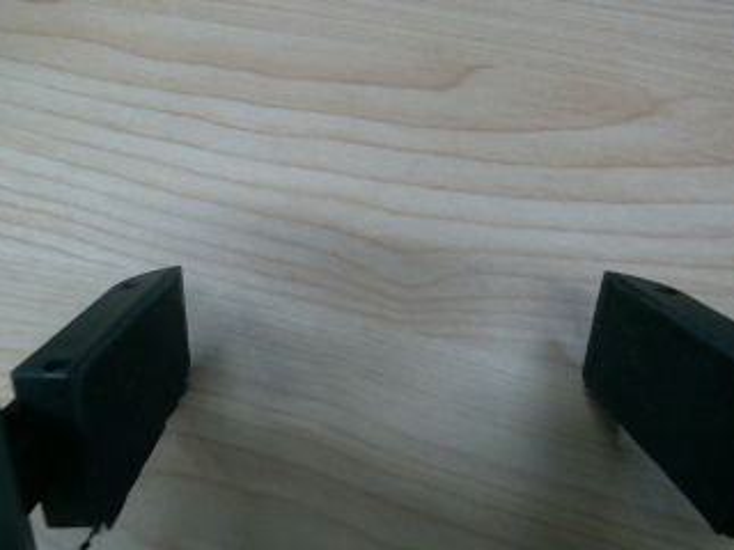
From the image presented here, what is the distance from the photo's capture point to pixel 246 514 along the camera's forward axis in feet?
0.310

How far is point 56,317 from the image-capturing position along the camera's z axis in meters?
0.107

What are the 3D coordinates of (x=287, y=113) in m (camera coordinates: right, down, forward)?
(-0.022, -0.044, 0.135)

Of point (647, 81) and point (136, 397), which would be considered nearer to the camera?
point (136, 397)

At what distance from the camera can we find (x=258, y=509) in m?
0.095

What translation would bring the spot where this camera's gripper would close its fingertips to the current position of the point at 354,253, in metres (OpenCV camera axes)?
(-0.005, -0.012, 0.005)

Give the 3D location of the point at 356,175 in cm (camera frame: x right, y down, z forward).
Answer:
(-0.3, -2.5, 12.7)

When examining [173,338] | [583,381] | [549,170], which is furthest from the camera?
[549,170]

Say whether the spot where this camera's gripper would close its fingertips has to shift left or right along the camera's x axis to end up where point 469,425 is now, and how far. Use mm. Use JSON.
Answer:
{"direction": "right", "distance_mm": 19}

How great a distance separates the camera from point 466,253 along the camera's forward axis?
119 mm

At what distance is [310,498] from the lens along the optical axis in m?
0.096

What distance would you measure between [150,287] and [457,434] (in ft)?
0.218

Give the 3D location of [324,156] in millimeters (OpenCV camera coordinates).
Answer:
(-11, -31, 129)

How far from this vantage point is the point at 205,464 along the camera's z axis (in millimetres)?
98

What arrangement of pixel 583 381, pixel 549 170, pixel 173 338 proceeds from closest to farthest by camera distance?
pixel 173 338 → pixel 583 381 → pixel 549 170

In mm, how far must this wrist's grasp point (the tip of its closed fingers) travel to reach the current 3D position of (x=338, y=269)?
12

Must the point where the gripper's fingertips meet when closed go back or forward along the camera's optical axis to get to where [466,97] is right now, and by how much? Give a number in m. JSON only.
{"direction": "forward", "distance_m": 0.028}

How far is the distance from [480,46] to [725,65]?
7.1 centimetres

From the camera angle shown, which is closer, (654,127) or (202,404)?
(202,404)

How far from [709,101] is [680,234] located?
0.154ft

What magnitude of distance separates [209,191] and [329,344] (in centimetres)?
5.0

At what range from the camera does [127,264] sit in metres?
0.113

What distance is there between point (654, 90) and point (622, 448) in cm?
10.1

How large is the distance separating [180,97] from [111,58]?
2.8cm

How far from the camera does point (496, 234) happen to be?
122 millimetres

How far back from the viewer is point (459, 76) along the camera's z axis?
0.472ft

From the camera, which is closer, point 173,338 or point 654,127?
point 173,338
